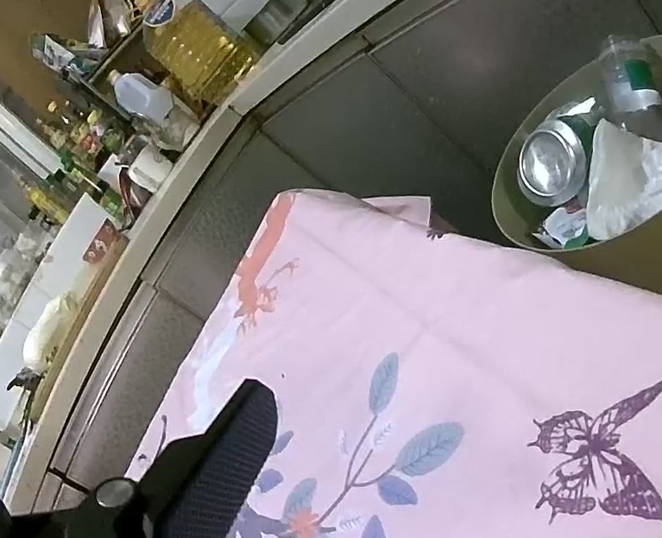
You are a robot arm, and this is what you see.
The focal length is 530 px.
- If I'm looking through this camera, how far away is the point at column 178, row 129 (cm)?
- 119.4 centimetres
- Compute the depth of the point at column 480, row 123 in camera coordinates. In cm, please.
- 70.9 centimetres
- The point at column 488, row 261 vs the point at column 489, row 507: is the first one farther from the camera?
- yes
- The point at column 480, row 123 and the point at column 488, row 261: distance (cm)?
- 46.7 centimetres
